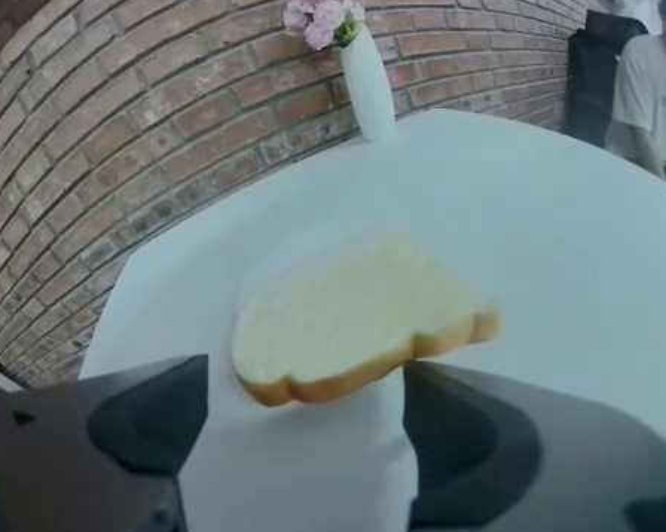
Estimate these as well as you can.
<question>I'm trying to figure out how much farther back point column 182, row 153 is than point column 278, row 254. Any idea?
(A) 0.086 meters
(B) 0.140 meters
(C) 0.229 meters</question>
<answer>A</answer>
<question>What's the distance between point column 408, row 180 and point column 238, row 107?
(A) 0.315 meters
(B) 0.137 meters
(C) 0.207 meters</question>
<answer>A</answer>
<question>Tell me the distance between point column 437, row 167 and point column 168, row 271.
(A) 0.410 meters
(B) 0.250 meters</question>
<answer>A</answer>
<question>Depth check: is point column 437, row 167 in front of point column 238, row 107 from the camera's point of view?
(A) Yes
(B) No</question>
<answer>A</answer>
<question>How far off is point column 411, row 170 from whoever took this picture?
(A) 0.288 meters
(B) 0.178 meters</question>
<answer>A</answer>
